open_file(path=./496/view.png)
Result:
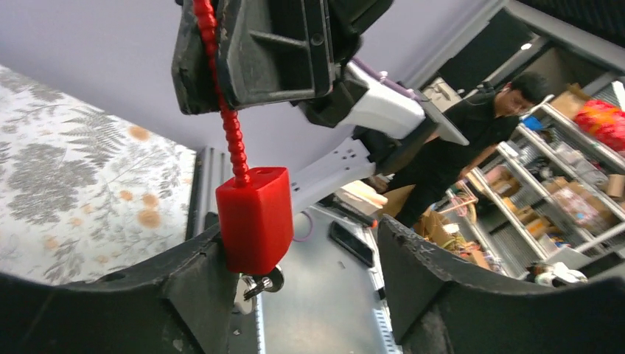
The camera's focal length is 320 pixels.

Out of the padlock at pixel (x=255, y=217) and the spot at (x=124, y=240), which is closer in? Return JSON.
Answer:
{"estimate": "padlock at pixel (x=255, y=217)"}
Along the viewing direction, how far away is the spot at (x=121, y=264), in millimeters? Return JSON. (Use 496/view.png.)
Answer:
{"estimate_mm": 458}
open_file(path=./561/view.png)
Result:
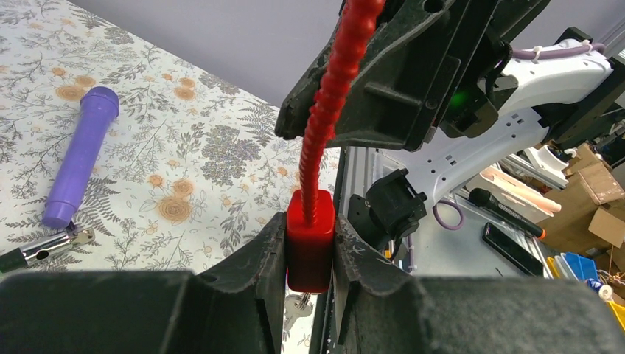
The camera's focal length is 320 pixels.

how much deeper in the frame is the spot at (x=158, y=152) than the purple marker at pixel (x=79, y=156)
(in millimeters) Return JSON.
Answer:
{"estimate_mm": 99}
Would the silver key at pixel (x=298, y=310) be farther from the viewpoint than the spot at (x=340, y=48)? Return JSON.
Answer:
{"estimate": true}
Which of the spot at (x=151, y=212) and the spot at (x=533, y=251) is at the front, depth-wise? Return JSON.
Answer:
{"estimate": "spot at (x=151, y=212)"}
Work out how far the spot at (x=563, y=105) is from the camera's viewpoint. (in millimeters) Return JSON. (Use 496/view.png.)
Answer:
{"estimate_mm": 3521}
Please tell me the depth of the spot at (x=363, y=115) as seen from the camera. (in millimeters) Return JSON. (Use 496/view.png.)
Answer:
{"estimate_mm": 360}
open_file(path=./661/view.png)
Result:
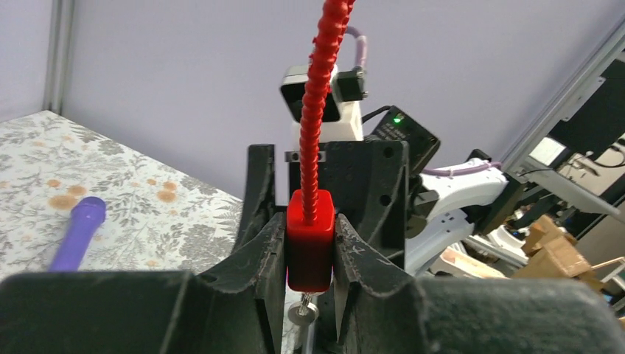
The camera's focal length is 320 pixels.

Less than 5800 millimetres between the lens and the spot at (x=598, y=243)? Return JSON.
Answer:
{"estimate": true}
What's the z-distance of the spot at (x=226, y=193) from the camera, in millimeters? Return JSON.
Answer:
{"estimate_mm": 803}
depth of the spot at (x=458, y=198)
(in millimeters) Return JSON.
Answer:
{"estimate_mm": 429}
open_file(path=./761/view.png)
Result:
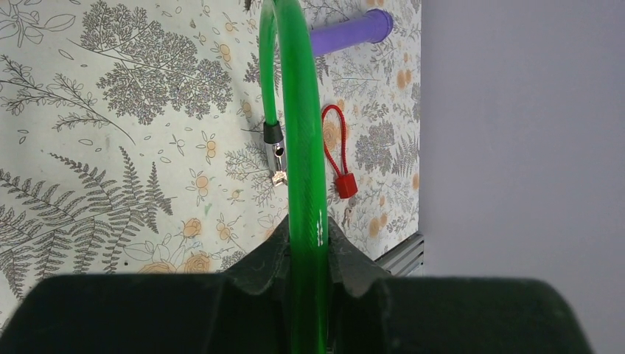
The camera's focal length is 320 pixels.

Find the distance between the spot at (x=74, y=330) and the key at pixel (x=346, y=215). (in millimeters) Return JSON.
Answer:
{"estimate_mm": 488}
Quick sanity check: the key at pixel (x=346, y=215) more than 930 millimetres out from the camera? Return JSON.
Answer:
{"estimate": false}
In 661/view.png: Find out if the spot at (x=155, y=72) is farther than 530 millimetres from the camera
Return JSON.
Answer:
{"estimate": true}
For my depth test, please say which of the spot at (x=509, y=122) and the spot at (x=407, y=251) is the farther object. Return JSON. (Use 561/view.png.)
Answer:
{"estimate": "spot at (x=407, y=251)"}
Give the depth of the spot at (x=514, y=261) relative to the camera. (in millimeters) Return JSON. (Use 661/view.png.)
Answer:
{"estimate_mm": 1293}
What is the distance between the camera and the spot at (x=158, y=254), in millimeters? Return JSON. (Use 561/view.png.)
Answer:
{"estimate_mm": 393}
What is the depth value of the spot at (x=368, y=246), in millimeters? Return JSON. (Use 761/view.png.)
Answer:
{"estimate_mm": 577}
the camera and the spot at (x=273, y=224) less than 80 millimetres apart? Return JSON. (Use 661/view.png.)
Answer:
{"estimate": false}
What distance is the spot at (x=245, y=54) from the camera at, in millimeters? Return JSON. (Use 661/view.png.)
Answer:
{"estimate_mm": 697}
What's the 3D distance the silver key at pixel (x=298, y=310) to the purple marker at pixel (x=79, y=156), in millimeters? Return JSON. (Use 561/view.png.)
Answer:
{"estimate_mm": 345}
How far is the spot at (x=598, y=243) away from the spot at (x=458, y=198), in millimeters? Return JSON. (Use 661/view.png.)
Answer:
{"estimate_mm": 4874}
